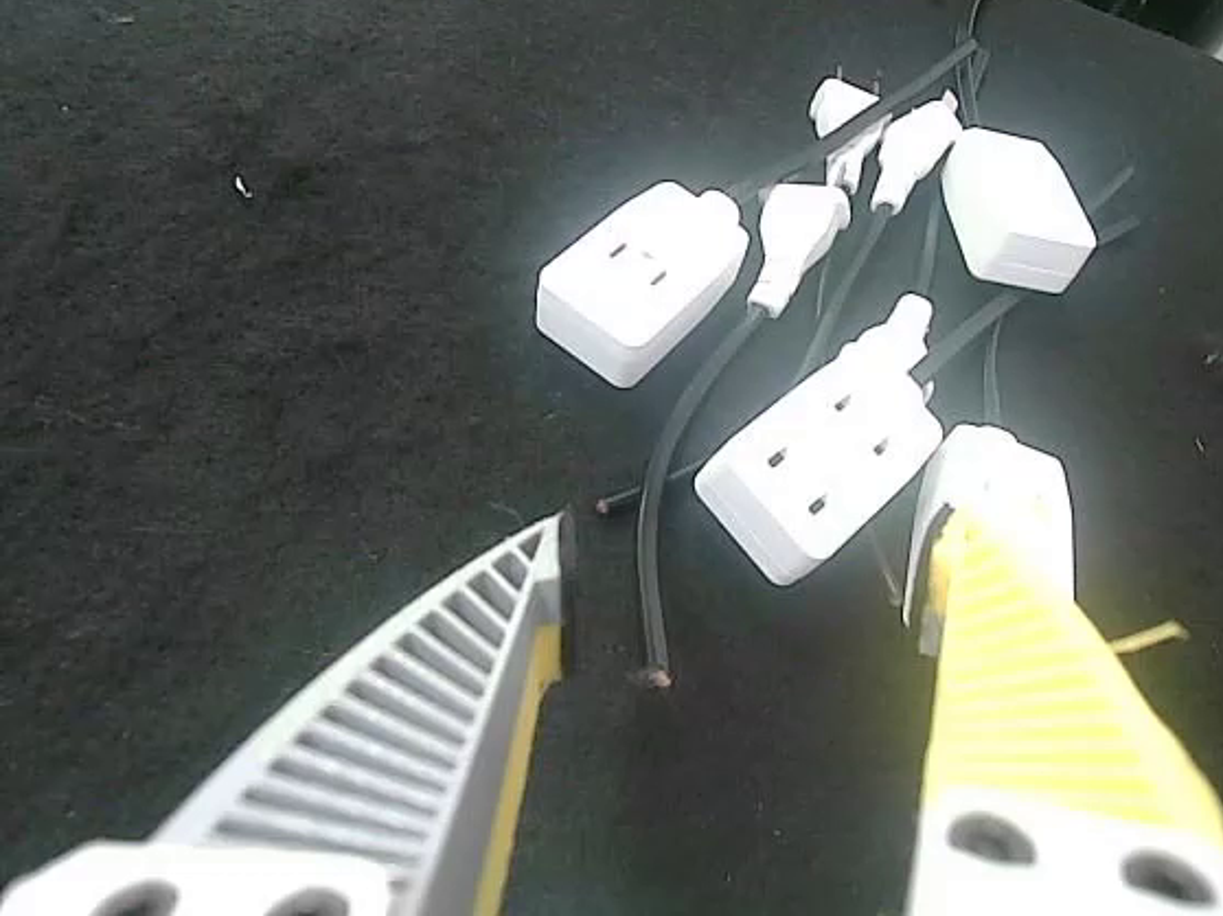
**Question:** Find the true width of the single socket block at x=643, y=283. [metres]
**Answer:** Around 0.033m.

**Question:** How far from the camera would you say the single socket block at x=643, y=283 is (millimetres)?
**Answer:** Around 224mm.

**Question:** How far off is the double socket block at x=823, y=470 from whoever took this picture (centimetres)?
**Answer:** Around 19.6cm.

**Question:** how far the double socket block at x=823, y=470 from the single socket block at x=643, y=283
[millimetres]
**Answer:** Around 60mm.

